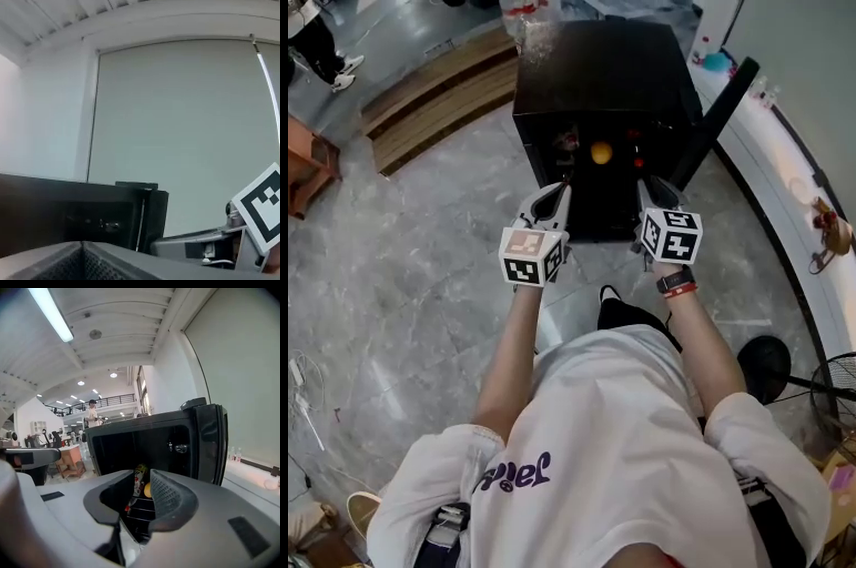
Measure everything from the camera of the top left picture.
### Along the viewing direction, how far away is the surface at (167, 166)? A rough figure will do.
Roughly 147 centimeters.

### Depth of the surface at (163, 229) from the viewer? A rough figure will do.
Depth: 35 centimeters.

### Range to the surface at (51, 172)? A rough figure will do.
Approximately 134 centimeters.

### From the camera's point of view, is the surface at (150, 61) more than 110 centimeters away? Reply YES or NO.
YES

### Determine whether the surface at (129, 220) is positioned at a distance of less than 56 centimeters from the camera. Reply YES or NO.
YES

